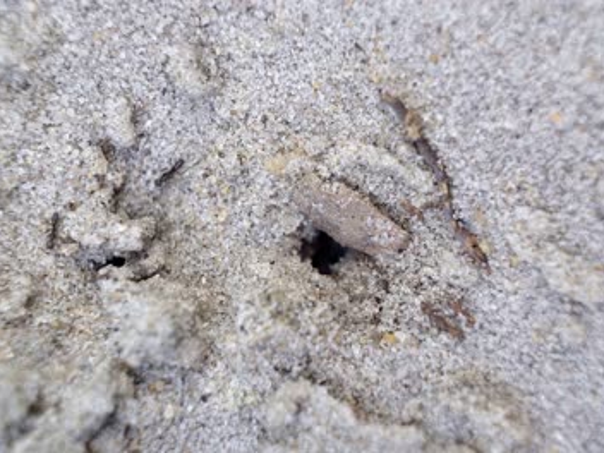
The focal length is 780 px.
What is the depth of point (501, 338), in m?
0.126
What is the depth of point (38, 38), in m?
0.131
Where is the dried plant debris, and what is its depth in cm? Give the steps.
Position in the image: (436, 174)
Edges: (383, 91), (486, 270)
Size in pixels = sqrt((486 - 383)^2 + (270 - 91)^2) = 207 px
Real size: about 3.5 cm
Depth = focal length * real size / size in pixels = 780 * 3.5 / 207 = 13.2 cm
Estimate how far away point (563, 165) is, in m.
0.125
